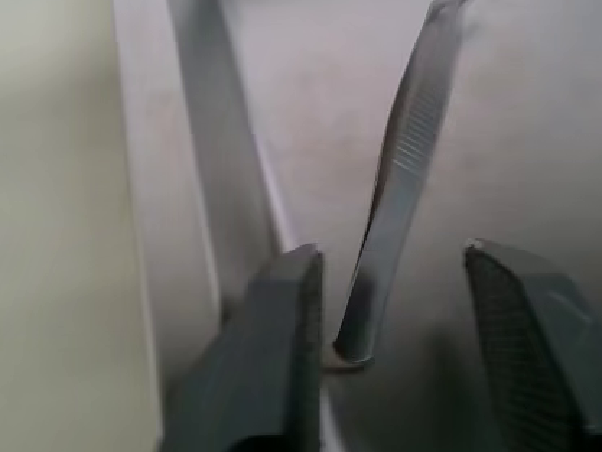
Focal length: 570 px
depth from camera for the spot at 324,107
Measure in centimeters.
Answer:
About 13.5 centimeters from the camera.
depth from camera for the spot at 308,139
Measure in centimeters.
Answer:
About 13.2 centimeters from the camera.
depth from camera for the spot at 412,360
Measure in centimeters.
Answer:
About 10.2 centimeters from the camera.
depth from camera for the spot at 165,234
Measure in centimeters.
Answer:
About 10.1 centimeters from the camera.
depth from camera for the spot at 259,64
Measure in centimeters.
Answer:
About 14.2 centimeters from the camera.
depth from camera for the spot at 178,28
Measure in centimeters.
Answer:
About 12.6 centimeters from the camera.
